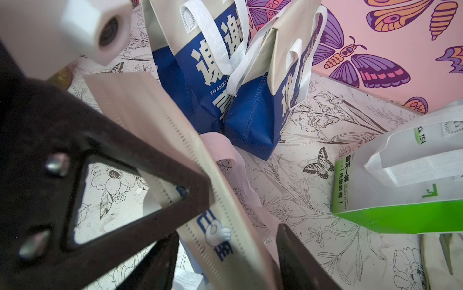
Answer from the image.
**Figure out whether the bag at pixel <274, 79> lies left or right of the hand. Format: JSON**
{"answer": "right"}

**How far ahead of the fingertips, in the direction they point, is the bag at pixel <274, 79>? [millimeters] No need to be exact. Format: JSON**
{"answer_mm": 149}

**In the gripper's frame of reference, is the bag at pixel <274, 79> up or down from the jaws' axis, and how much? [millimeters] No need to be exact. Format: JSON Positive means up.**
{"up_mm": 63}

